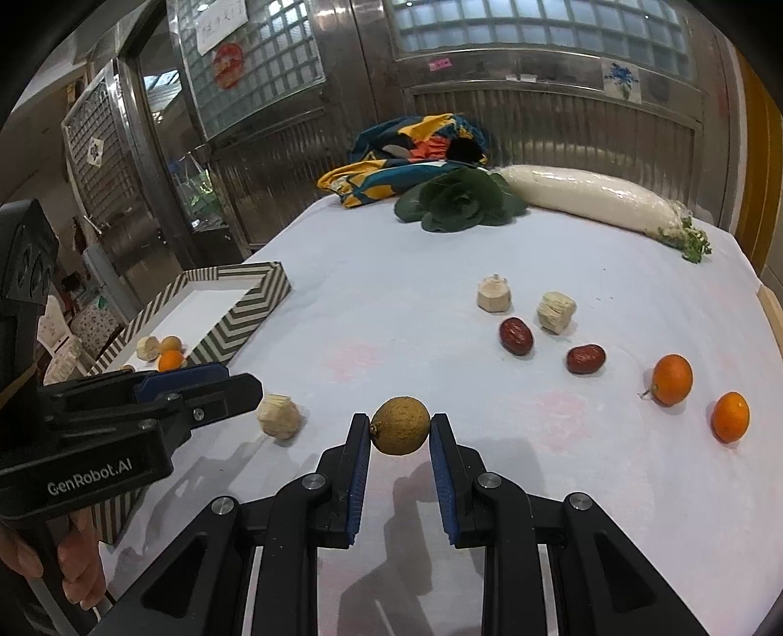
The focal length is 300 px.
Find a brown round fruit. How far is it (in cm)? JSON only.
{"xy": [400, 432], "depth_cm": 11.2}
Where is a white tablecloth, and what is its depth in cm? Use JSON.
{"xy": [391, 313], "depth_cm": 25.6}
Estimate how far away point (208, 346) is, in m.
0.224
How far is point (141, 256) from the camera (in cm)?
151.9
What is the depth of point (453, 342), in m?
0.219
